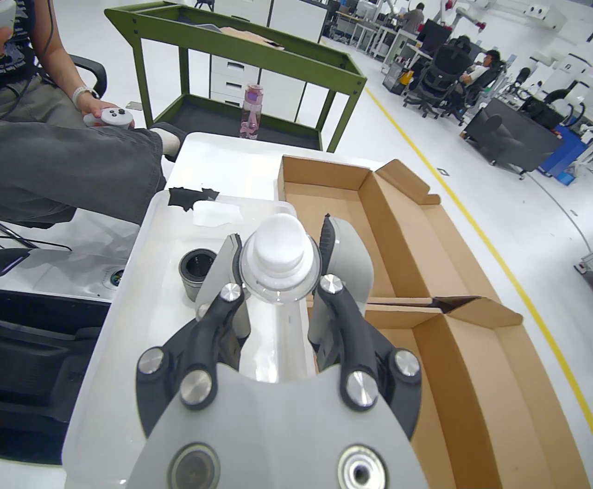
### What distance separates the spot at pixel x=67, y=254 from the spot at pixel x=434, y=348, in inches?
32.9 inches

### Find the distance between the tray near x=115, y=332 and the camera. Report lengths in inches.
8.0 inches

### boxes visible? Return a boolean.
true

